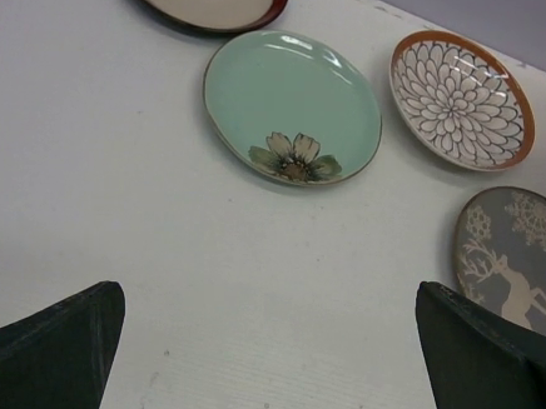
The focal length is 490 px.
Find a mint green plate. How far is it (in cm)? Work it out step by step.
Position in the image: (293, 109)
Endpoints: (215, 53), (367, 162)
Apparent size = √((367 - 215)² + (162 - 53)²) = 187 px
True size ≈ 19.2 cm
Distance from the camera = focal length × true size / apparent size = 490 × 19.2 / 187 = 50.3 cm
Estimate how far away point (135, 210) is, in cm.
42.5
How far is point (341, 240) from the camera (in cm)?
48.0
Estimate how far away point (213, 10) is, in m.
0.54
